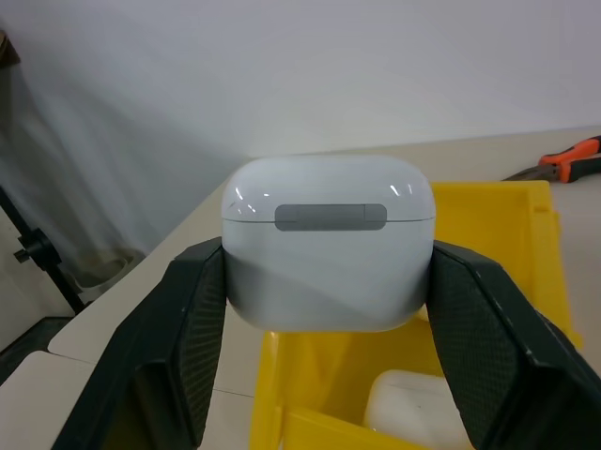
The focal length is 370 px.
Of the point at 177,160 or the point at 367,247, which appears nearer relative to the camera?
the point at 367,247

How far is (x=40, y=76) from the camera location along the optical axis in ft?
2.791

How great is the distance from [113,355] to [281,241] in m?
0.041

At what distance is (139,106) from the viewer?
807 millimetres

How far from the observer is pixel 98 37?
0.771 m

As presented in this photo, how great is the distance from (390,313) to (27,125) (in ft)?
3.720

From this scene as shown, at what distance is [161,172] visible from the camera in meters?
0.871

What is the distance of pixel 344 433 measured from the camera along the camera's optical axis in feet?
0.534

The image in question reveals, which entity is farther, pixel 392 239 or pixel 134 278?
pixel 134 278

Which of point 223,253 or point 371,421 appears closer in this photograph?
point 223,253

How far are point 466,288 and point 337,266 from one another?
0.028 metres

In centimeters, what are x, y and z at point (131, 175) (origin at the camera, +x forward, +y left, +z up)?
(90.4, 40.2, 12.2)

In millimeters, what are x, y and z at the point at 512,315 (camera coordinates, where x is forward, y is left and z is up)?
(62, -36, -15)

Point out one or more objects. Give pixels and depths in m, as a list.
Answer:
- white case [330, 234]: 0.086 m

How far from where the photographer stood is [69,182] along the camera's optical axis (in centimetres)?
99.4

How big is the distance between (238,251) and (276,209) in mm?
14

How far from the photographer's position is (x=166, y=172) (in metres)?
0.866

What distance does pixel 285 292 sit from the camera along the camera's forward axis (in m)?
0.090
